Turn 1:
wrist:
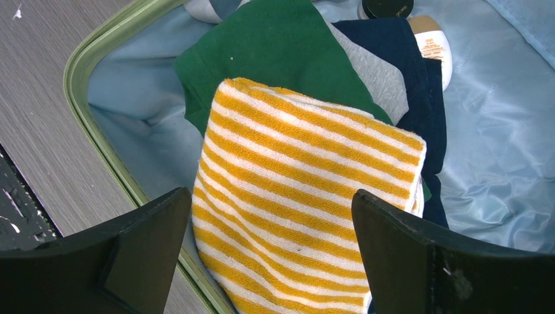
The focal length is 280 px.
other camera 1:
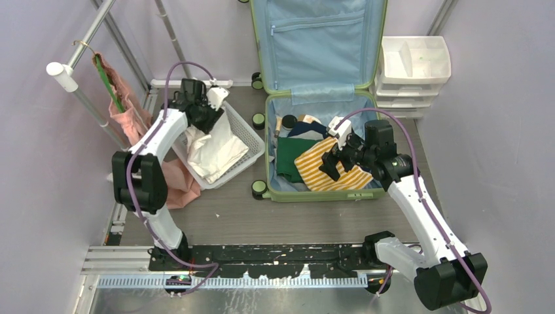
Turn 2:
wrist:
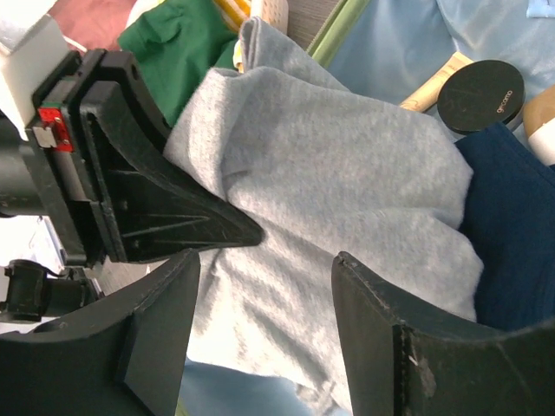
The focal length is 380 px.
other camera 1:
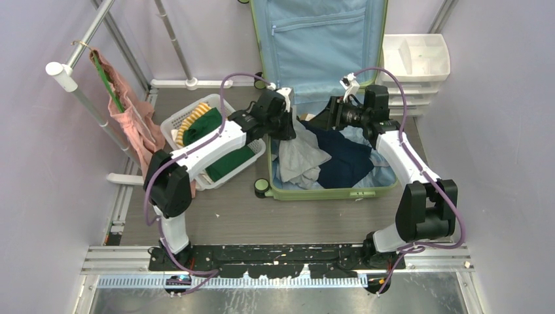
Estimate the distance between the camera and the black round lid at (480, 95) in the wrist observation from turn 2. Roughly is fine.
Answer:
Roughly 30 centimeters
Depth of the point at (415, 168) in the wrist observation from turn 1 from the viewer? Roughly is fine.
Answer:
Roughly 25 centimeters
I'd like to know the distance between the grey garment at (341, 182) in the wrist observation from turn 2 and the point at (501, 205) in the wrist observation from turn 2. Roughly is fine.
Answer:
Roughly 12 centimeters
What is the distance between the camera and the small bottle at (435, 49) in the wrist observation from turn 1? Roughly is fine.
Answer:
Roughly 35 centimeters
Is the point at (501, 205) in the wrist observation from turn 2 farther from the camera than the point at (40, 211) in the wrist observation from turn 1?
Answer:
No
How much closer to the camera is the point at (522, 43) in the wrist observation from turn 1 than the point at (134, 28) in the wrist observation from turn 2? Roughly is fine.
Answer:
13 centimeters
